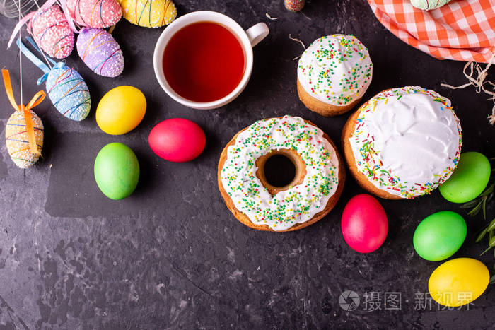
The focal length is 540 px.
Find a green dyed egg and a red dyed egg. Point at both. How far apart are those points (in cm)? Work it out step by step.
Green dyed egg: at (117, 170), depth ≈ 53.3 cm
Red dyed egg: at (364, 223), depth ≈ 51.2 cm
Offset in the image plane ≈ 24.4 cm
Depth offset = 53.3 − 51.2 = 2.1 cm
Distance = √(offset in the image plane² + depth offset²) = √(24.4² + 2.1²) = 24.5 cm
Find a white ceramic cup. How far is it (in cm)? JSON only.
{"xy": [233, 27], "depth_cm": 53.5}
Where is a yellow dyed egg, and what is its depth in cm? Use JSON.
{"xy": [458, 282], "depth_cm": 51.2}
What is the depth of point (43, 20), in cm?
55.0
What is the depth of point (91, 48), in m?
0.55
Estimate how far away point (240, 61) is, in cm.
54.3
